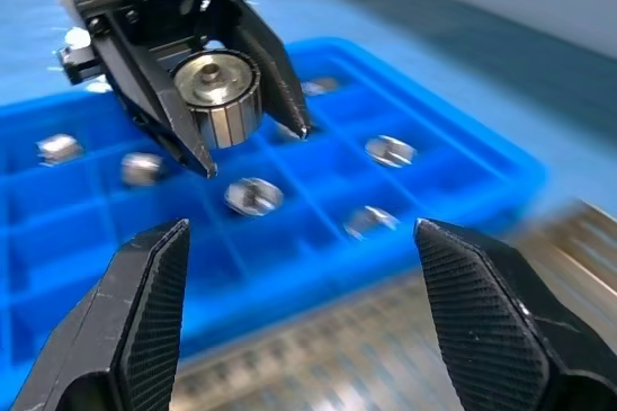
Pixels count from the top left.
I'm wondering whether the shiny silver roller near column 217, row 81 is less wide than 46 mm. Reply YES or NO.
YES

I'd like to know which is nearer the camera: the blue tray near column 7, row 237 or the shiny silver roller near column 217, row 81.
the shiny silver roller

